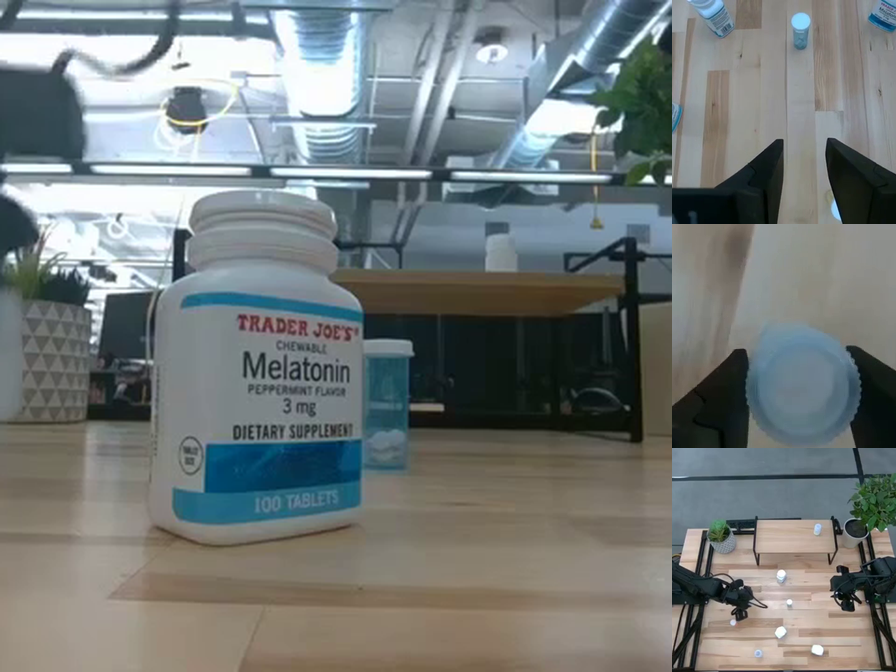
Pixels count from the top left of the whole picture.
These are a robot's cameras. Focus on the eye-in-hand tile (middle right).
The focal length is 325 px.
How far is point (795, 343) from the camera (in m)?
0.09
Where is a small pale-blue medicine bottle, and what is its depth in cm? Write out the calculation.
Position in the image: (801, 382)
Edge pixels: (747, 377), (860, 396)
Size in pixels = √((860 − 747)² + (396 − 377)²) = 115 px
Physical size ≈ 3.0 cm
Distance = focal length × physical size / size in pixels = 325 × 3.0 / 115 = 8.5 cm
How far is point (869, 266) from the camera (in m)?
0.17
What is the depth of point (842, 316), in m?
0.17
